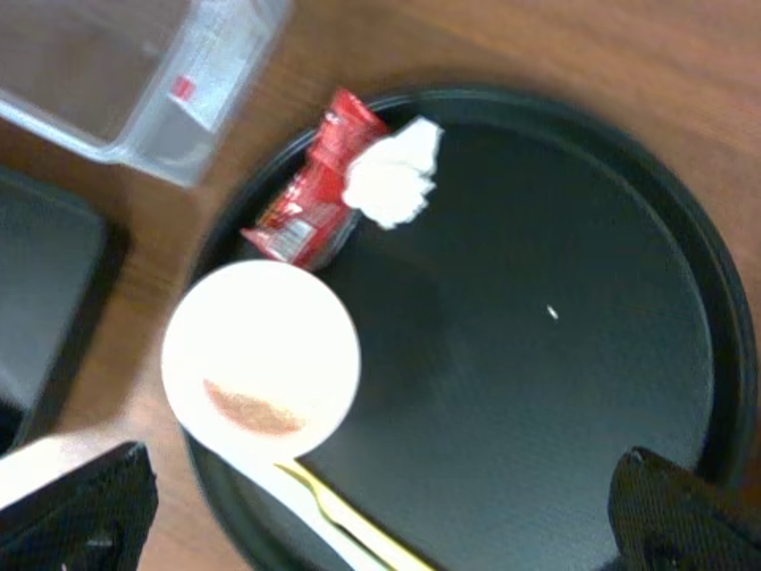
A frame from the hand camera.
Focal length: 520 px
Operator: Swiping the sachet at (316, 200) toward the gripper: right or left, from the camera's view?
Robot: right
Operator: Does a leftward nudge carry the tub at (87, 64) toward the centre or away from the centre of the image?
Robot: away from the centre
